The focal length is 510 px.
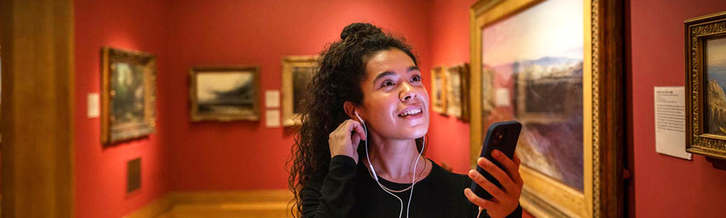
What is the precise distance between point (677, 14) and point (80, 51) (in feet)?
16.1

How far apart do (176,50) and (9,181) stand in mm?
2919

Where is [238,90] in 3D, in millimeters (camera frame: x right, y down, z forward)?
(-1738, -260, 7027)

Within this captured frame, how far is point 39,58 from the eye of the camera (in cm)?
460

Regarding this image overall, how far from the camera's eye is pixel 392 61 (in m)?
1.68

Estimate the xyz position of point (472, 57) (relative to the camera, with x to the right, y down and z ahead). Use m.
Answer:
(1.04, -0.49, 4.84)

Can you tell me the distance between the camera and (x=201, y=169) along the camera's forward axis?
23.6ft

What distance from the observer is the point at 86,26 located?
196 inches

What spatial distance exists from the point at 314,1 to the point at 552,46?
454 centimetres

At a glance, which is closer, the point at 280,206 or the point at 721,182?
the point at 721,182

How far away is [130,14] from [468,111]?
13.2ft

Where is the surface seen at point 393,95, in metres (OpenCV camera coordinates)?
(0.10, -0.04, 1.62)

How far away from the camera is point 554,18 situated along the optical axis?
10.2 feet

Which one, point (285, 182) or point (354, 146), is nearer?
point (354, 146)

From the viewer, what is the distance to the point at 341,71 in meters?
1.78

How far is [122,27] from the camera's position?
5.69m

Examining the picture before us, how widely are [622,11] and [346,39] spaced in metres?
1.43

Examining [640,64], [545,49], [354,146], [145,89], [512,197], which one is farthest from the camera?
[145,89]

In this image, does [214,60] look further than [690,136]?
Yes

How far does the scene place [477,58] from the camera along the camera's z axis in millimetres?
4703

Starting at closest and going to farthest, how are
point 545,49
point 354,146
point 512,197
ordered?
point 512,197
point 354,146
point 545,49

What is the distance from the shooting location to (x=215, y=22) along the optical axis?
23.2 feet

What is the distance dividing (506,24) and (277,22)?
3978 millimetres
